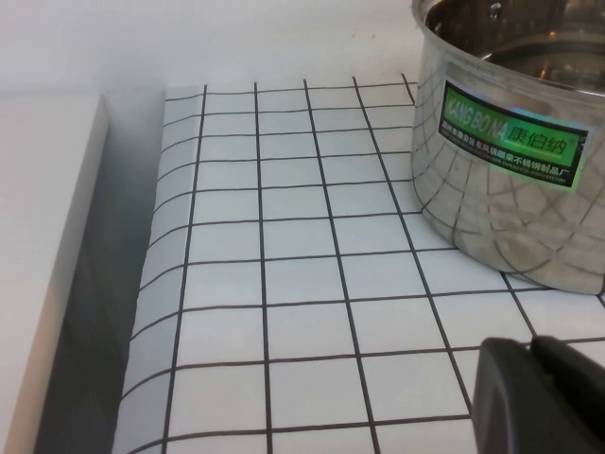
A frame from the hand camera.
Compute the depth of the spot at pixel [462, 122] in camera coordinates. 13.6 in
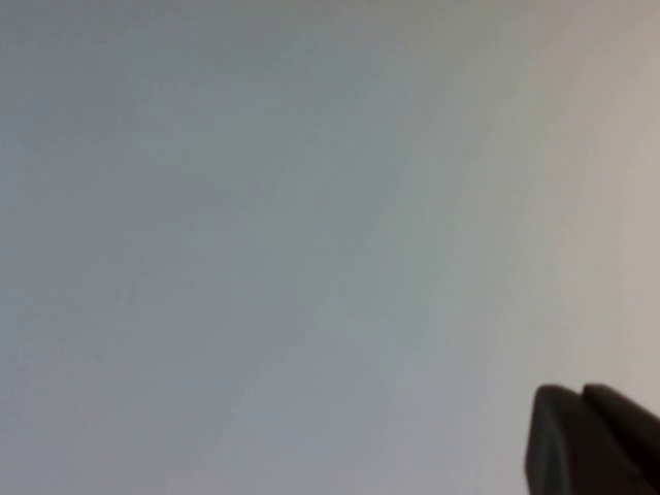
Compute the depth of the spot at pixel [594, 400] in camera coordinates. 4.2 in
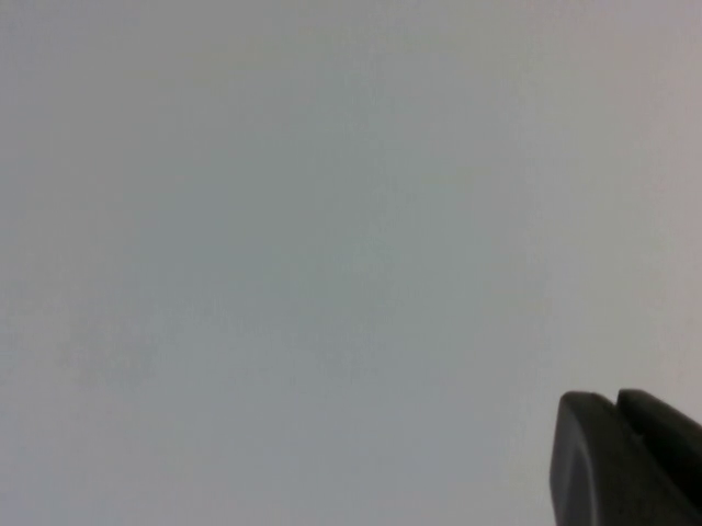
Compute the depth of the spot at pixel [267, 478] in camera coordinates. 21.9 in
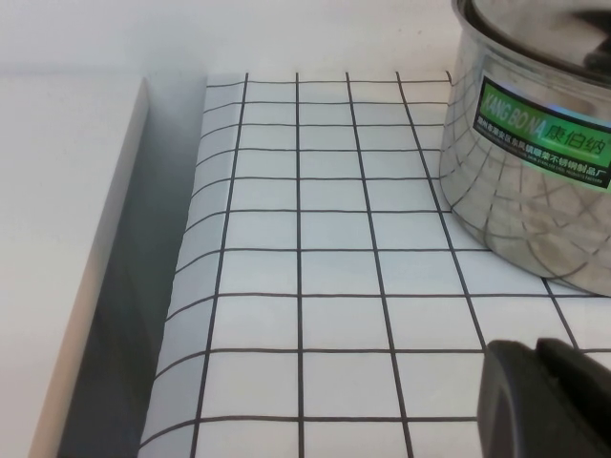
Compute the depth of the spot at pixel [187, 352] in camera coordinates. 13.0 in
